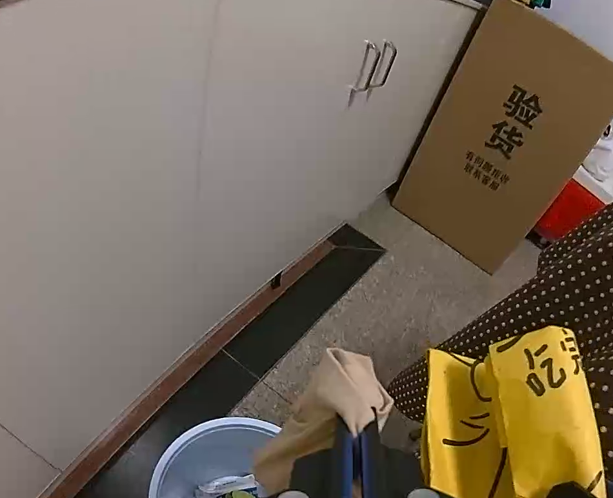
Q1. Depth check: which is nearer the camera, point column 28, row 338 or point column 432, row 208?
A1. point column 28, row 338

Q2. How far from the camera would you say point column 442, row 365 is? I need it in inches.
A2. 6.8

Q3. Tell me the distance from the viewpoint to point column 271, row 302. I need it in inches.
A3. 38.8

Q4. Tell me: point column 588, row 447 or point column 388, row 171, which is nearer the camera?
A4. point column 588, row 447

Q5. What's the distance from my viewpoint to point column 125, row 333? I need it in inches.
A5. 21.1

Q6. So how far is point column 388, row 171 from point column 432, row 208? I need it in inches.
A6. 9.0

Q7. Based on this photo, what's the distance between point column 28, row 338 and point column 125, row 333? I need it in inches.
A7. 7.3

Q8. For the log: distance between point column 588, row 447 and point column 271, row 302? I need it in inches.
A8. 35.7

